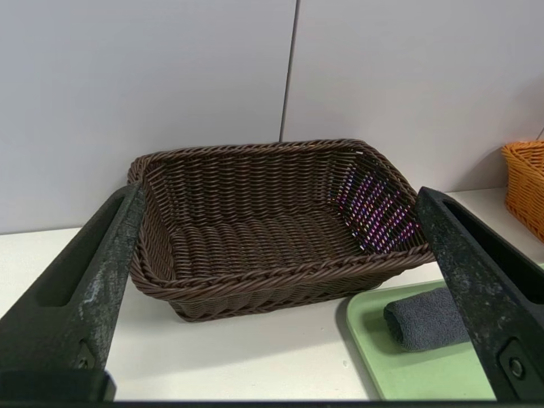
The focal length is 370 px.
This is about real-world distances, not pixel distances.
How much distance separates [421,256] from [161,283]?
0.228 m

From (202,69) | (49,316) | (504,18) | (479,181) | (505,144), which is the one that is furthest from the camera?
(479,181)

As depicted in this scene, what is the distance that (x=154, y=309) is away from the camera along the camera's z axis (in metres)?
0.373

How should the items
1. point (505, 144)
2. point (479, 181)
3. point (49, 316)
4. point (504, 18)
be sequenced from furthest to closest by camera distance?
point (479, 181), point (505, 144), point (504, 18), point (49, 316)

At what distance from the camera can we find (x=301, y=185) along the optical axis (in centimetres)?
47.9

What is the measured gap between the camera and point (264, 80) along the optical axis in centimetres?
39.7

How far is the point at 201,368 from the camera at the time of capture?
0.331 meters

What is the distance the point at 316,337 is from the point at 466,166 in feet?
1.214

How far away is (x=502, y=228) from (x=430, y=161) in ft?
0.452

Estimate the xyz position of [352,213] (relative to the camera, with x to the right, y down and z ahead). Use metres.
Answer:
(0.103, 0.012, 0.478)

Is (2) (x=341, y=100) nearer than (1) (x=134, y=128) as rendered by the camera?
No

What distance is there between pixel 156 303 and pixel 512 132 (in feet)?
1.767

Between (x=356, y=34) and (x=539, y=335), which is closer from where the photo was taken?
(x=539, y=335)

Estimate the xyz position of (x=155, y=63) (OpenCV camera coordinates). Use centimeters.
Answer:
(-11.6, -13.9, 35.5)

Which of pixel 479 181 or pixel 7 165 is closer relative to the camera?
pixel 7 165

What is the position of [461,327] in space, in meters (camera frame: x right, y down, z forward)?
(0.178, 0.116, 0.352)

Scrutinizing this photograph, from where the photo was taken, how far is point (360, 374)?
0.344 metres

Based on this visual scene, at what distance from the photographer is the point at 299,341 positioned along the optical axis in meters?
0.363

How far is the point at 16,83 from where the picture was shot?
33.1cm

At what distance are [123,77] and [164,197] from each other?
138 millimetres

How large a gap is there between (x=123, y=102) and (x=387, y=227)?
319mm

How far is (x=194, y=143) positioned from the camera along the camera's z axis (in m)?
0.422

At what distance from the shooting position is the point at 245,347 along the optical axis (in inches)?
13.88
